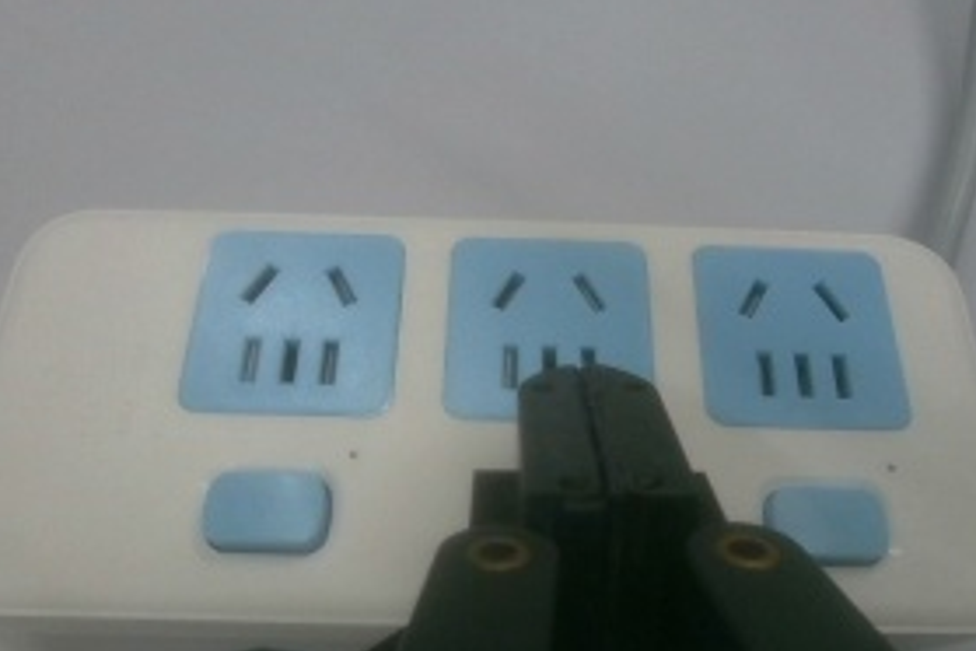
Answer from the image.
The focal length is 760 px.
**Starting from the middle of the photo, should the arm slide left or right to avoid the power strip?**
Right

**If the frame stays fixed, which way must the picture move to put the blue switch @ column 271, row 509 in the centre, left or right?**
Right

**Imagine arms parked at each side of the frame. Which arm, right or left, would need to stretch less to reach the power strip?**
Left

